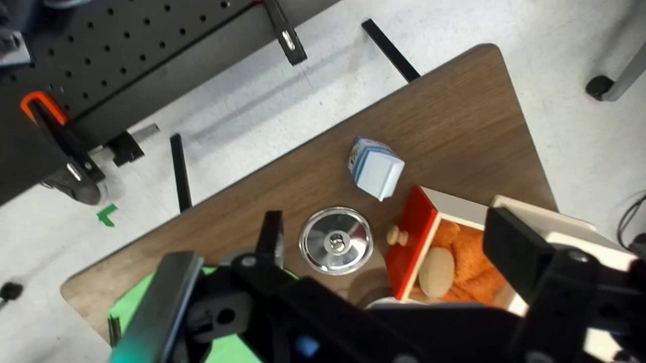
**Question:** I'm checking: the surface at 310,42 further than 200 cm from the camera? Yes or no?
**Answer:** no

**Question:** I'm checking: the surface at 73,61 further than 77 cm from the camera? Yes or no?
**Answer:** no

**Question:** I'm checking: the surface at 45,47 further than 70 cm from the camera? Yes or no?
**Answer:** no

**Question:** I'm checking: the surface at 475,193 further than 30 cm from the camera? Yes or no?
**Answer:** yes

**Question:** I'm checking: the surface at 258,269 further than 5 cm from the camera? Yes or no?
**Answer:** yes

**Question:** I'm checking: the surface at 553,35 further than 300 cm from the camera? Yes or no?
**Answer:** no

